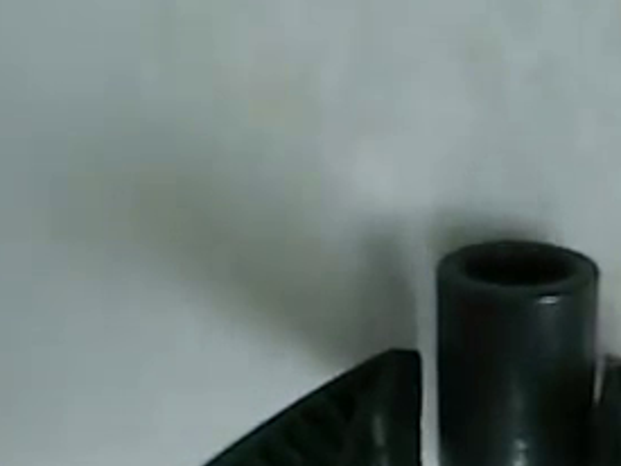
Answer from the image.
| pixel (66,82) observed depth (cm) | 11.8 |
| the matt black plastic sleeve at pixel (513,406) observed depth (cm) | 11.1 |
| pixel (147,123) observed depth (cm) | 11.8 |
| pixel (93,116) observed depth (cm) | 11.8 |
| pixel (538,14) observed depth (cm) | 10.8 |
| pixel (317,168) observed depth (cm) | 11.7 |
